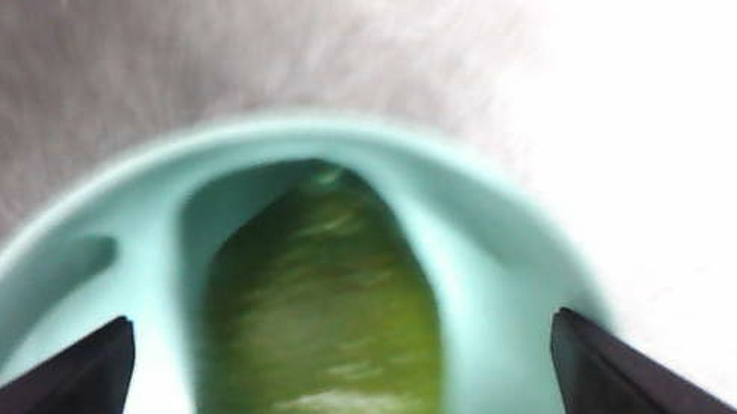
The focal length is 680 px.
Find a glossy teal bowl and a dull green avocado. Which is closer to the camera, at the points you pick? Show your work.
Glossy teal bowl: pixel (123, 245), depth ≈ 15.6 cm
Dull green avocado: pixel (320, 372), depth ≈ 12.7 cm
Comparison: 12.7 < 15.6
Closer: dull green avocado
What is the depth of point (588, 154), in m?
0.17
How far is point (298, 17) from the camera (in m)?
0.15
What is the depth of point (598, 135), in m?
0.17
